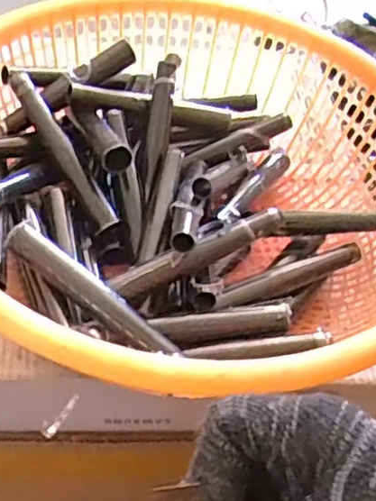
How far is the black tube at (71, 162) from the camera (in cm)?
54.0
